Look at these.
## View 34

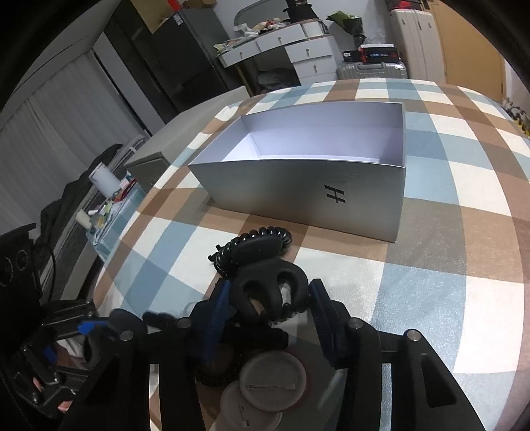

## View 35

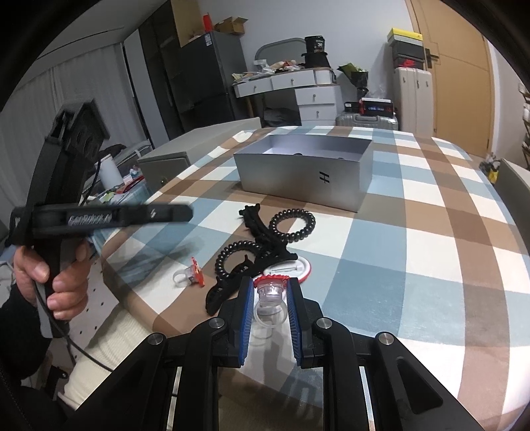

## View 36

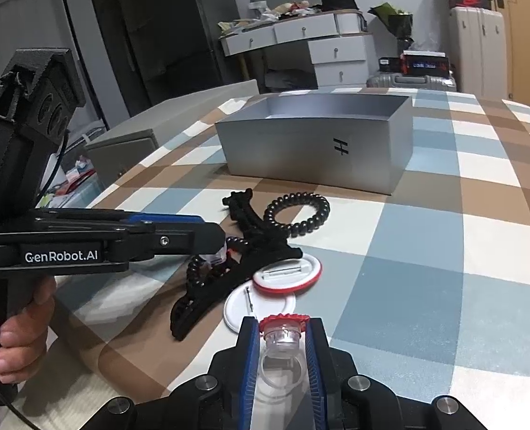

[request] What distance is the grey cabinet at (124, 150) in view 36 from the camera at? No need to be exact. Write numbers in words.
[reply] Sixty-one centimetres
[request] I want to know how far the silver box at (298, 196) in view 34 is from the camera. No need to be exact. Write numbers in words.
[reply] Fourteen centimetres
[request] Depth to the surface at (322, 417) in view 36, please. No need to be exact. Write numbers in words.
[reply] Six centimetres
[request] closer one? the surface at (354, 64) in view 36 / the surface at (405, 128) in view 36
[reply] The surface at (405, 128) in view 36
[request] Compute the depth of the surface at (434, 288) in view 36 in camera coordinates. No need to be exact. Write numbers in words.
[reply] Fourteen centimetres
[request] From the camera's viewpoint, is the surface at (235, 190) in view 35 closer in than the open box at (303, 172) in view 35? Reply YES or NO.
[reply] NO
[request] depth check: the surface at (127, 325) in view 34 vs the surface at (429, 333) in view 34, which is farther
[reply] The surface at (127, 325) in view 34
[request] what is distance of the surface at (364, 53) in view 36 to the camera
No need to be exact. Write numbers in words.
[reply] One hundred forty-four centimetres
